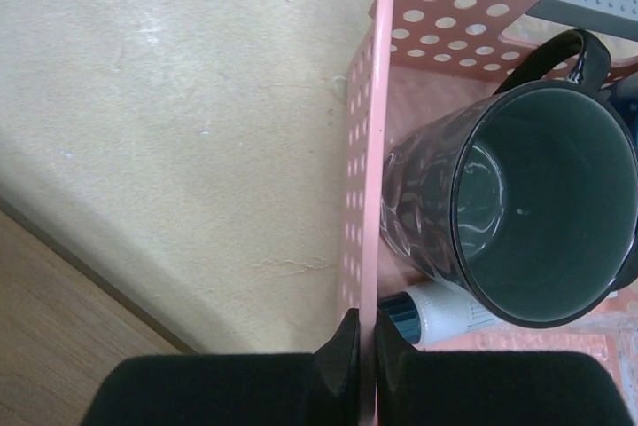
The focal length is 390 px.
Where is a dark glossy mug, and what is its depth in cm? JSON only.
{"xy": [512, 200], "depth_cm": 20.1}
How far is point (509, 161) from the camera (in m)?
0.196
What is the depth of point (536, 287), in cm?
16.0
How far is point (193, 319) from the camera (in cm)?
18.9
